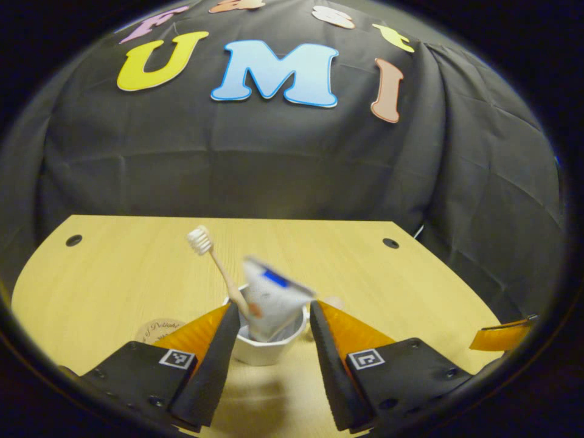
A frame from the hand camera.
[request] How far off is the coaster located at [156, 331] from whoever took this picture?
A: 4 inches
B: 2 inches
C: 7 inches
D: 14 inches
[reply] C
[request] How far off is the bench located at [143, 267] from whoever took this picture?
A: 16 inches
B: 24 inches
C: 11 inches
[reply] C
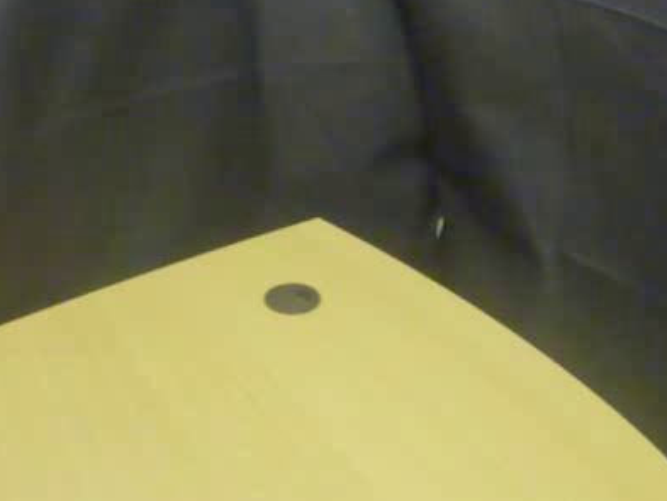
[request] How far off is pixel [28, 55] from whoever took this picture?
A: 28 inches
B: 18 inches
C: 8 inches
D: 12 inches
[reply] B
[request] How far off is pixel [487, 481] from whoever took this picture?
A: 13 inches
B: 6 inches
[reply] A
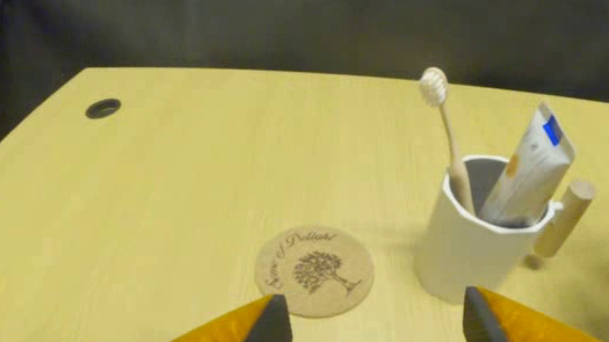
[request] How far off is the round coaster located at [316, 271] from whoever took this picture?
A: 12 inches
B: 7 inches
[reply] A
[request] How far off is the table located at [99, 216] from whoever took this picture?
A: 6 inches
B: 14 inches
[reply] B
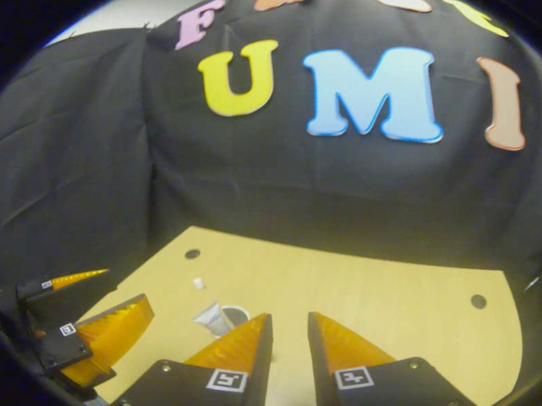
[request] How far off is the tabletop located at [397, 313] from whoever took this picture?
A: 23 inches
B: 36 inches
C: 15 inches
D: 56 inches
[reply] C
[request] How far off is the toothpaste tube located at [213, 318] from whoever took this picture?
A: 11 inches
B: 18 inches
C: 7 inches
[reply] A
